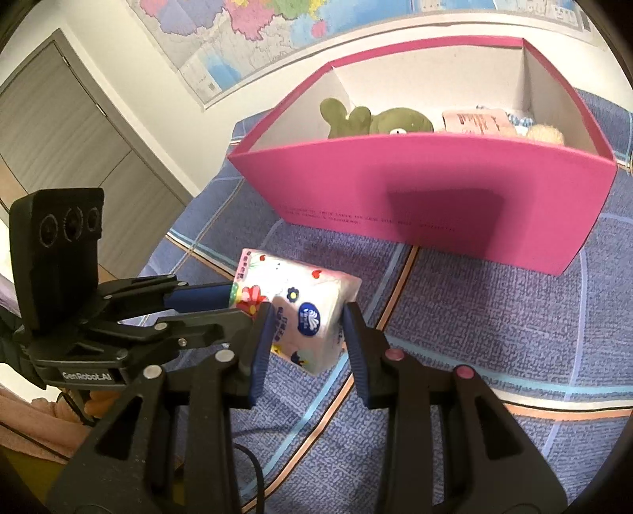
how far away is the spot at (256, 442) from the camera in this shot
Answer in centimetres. 13.9
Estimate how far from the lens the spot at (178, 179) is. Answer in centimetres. 128.2
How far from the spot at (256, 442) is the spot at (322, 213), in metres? 0.203
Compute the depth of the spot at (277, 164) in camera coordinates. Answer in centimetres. 18.2
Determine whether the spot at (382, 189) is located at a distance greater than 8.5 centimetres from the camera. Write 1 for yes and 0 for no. 1
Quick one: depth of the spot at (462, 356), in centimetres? 11.8
